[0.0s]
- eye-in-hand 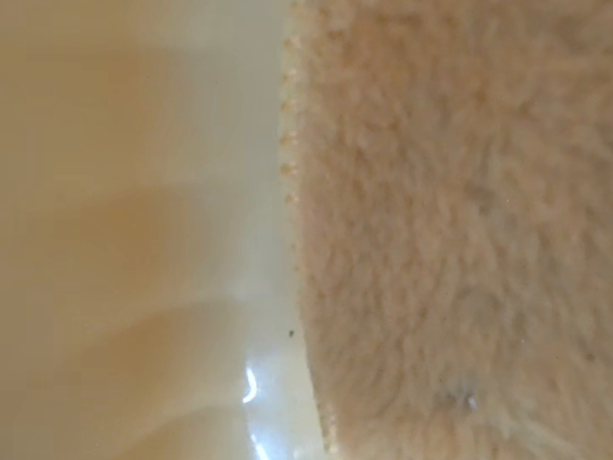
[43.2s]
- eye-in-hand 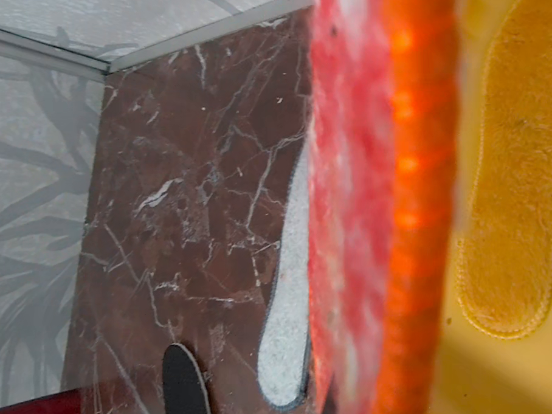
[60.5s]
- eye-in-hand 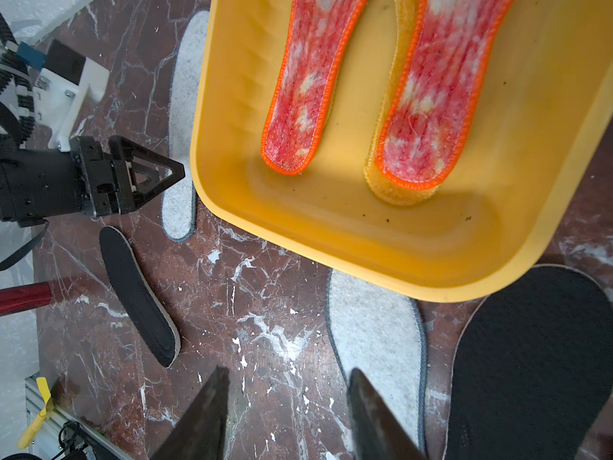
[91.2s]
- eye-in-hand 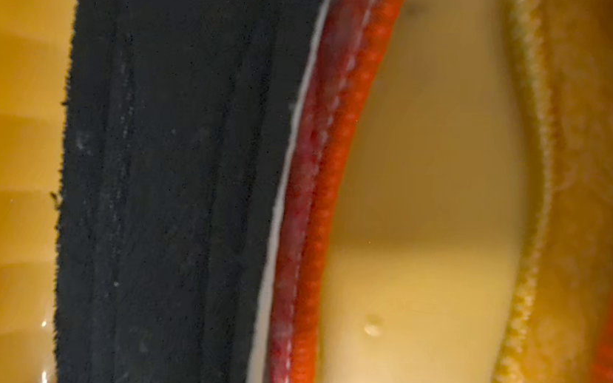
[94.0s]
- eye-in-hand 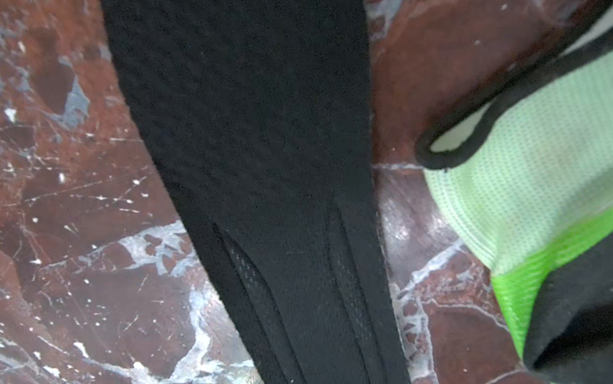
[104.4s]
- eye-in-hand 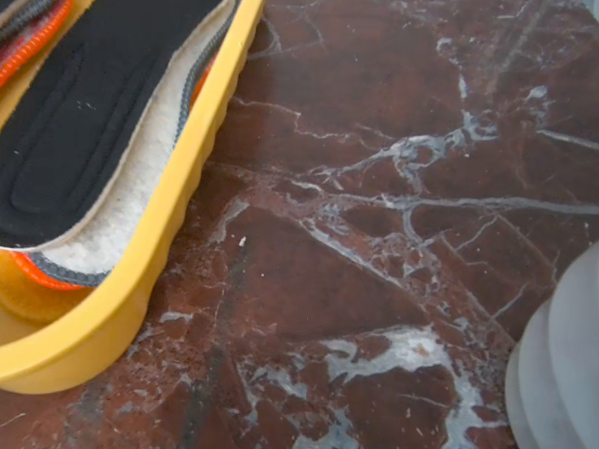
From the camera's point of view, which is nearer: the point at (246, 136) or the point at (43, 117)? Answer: point at (43, 117)
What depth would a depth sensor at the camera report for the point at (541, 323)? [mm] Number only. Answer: 168
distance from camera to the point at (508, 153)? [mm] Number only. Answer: 263
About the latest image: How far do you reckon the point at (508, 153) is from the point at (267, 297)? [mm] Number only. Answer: 160
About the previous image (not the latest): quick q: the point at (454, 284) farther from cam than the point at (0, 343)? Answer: no
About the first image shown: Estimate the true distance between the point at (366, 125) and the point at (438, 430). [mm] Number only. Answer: 42
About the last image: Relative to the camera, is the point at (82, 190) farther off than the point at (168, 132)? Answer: no
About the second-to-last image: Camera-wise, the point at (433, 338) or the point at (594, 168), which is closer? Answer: point at (594, 168)
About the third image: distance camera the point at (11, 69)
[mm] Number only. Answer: 185
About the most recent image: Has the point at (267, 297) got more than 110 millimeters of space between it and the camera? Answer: yes
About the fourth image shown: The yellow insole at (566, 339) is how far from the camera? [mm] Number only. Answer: 119
